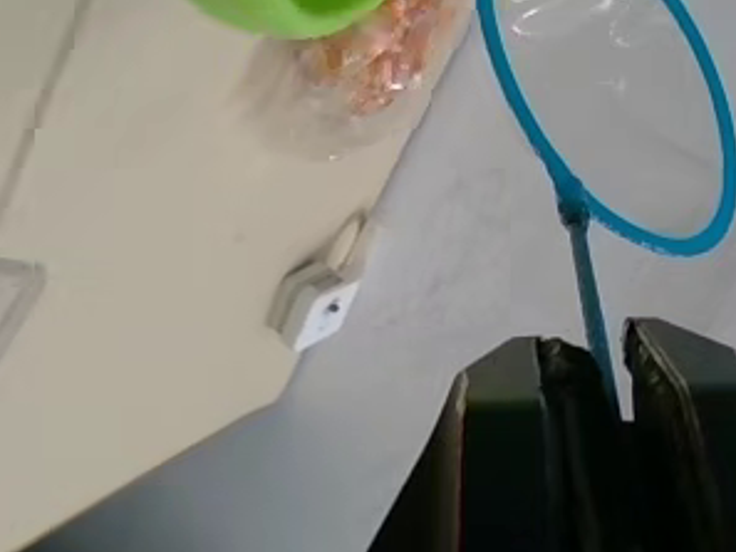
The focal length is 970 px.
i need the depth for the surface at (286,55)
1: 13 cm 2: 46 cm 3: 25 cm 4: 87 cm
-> 2
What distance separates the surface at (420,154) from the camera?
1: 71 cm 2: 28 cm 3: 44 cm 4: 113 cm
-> 1
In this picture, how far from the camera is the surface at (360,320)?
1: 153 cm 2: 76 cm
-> 2
